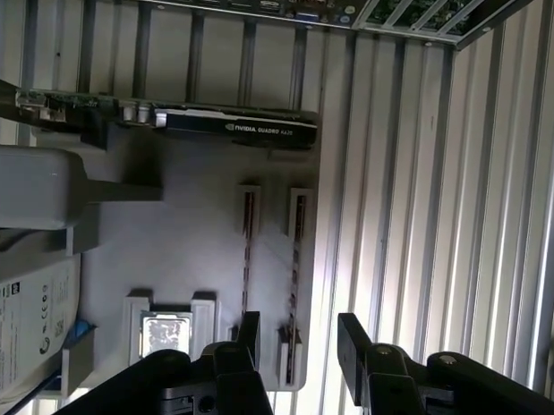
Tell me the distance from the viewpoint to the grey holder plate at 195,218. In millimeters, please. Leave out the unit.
260
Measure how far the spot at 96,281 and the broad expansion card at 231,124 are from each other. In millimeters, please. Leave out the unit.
160
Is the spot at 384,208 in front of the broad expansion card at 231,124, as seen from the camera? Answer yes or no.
no
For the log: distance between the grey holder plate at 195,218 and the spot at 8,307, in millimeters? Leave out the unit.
121
